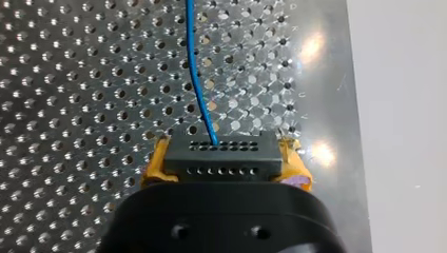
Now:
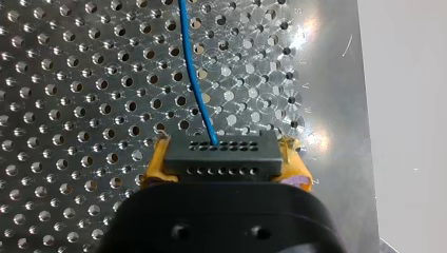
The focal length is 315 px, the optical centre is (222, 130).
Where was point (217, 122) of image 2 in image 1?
[222, 128]
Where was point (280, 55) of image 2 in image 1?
[279, 66]
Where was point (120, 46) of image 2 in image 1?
[137, 60]
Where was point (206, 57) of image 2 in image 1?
[213, 69]
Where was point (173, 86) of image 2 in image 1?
[183, 96]
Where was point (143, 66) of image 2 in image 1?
[157, 78]
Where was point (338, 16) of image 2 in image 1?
[332, 32]
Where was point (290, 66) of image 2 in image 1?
[288, 78]
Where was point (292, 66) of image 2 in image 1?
[290, 78]
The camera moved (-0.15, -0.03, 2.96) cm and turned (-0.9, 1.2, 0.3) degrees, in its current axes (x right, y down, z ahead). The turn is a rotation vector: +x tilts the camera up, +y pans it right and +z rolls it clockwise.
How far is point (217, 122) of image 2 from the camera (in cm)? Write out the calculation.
Match in image 1: (222, 128)
Lens distortion: small
With the camera's turn undone = (222, 128) rotated by (0.9, -1.2, -0.3) degrees = (215, 123)
Parallax in x = 215 - 217 = -2 px, too small to triangulate
Depth by eye ≈ 25.8 cm
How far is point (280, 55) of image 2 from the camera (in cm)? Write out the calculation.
Match in image 1: (279, 66)
Lens distortion: small
With the camera's turn undone = (279, 66) rotated by (0.9, -1.2, -0.3) degrees = (272, 61)
Parallax in x = 272 - 280 = -8 px, too small to triangulate
Depth by eye ≈ 25.8 cm
